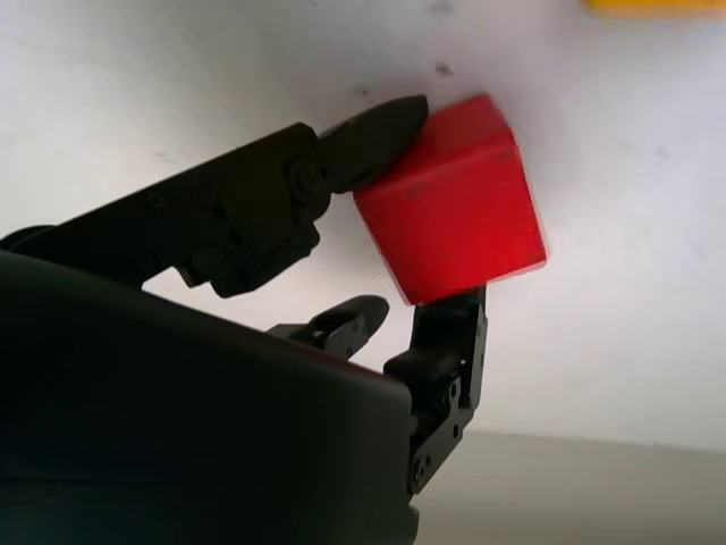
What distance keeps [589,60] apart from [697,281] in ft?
0.575

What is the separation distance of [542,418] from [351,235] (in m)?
0.438

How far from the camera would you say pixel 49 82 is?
0.172 metres

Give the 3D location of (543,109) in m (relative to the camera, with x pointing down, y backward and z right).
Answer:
(-0.061, -0.165, 0.064)

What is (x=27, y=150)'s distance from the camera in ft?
0.673

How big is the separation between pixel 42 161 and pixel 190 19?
4.75 inches

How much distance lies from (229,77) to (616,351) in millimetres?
339

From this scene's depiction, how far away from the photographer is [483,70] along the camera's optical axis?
0.502 feet

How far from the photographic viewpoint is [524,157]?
0.185 meters

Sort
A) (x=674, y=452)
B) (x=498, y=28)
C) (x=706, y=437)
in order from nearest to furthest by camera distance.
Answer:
(x=498, y=28)
(x=706, y=437)
(x=674, y=452)

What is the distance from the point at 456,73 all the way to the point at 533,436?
0.622 meters

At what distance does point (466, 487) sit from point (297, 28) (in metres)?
0.695

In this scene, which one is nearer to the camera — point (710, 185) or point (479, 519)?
point (710, 185)

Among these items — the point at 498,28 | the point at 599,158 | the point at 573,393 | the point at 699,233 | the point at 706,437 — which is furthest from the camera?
the point at 706,437

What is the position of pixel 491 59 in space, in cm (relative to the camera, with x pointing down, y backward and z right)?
(-7.2, -14.9, 4.0)

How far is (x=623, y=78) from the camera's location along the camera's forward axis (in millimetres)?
151

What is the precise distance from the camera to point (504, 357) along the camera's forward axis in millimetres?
385

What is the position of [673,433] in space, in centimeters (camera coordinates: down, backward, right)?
(20.4, -56.5, 38.5)

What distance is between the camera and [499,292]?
0.286 m

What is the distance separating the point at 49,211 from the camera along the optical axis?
0.804 feet

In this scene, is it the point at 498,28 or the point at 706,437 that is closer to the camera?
the point at 498,28

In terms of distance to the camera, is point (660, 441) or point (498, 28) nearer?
point (498, 28)

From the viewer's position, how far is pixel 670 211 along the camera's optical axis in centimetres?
20.7
